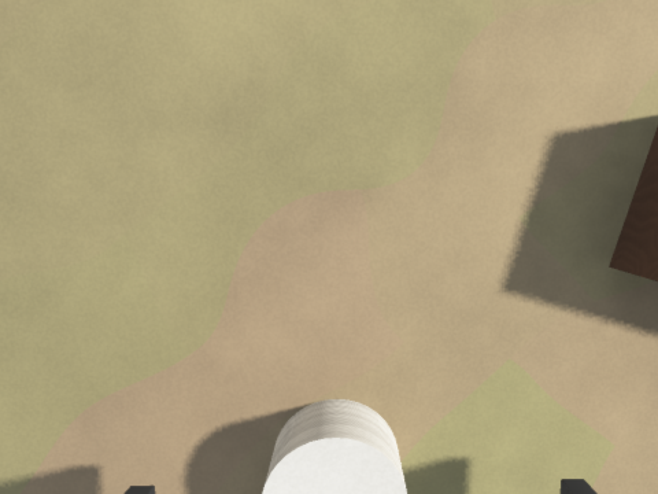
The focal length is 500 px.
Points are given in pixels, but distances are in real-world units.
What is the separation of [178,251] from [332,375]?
0.049m

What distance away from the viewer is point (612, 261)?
0.398 ft

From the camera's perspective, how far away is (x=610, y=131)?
11.9cm

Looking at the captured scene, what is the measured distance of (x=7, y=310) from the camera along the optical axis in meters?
0.128

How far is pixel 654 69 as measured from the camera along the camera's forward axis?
0.384ft

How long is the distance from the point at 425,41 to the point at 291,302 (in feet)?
0.233

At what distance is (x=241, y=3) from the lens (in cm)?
11.8

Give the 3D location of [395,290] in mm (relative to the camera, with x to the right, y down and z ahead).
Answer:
(17, 11, 125)

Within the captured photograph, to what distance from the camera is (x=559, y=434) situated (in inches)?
5.04

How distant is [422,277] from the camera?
0.124 meters

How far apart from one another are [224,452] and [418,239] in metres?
0.074

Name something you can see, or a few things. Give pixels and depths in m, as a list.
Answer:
- cylinder (335,453): 0.109 m

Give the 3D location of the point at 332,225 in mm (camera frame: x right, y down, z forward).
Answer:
(1, -5, 124)

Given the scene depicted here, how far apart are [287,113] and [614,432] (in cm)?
11.9

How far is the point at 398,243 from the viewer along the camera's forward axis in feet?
0.406
